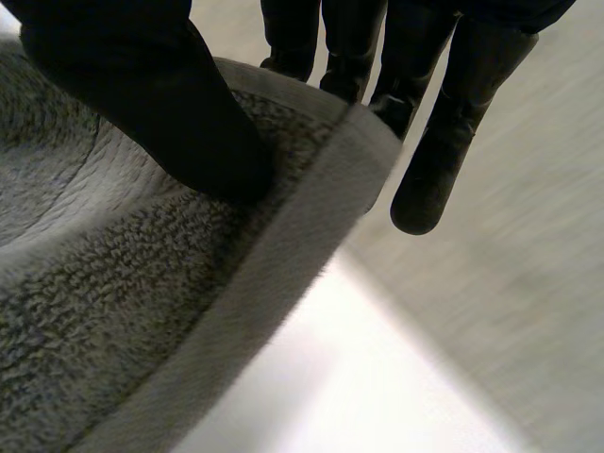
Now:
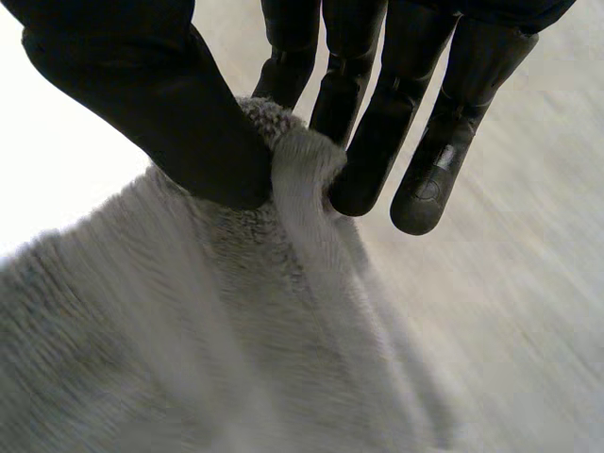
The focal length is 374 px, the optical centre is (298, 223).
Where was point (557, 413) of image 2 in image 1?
out of view
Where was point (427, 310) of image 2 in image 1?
[579, 368]
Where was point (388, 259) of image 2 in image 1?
[520, 303]
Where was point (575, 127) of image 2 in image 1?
out of view
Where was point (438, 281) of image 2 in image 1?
[593, 332]
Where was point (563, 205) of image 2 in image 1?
out of view
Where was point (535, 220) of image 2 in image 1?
out of view
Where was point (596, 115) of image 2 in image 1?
out of view
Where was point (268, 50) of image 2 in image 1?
hidden
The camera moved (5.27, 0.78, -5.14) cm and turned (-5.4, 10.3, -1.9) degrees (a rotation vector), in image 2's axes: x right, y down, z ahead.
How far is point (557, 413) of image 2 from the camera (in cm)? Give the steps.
Same point in image 1: out of view, so can't triangulate
Estimated depth ≈ 53.1 cm
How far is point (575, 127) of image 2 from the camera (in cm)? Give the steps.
Same point in image 1: out of view, so can't triangulate
Estimated depth ≈ 48.3 cm
